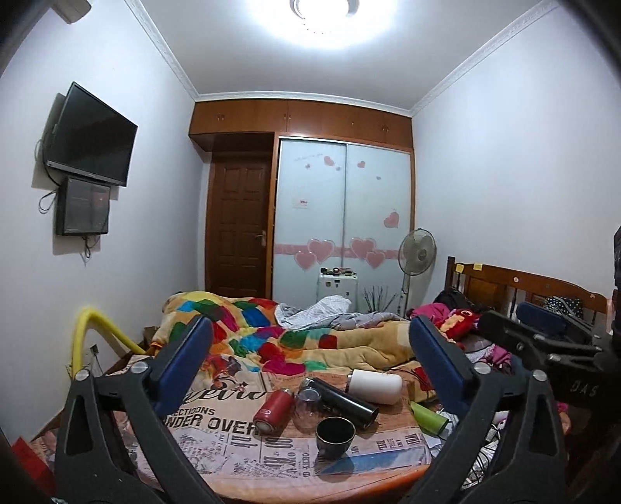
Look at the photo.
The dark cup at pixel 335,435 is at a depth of 0.37 metres.
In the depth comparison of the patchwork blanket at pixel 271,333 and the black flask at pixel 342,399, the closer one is the black flask.
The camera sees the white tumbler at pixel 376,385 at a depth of 0.51 metres.
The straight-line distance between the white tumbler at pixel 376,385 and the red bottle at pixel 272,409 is 0.26 metres.
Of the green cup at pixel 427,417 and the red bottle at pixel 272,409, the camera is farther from the green cup.
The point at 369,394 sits 0.50 metres from the camera.
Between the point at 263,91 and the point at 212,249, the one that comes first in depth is the point at 263,91.
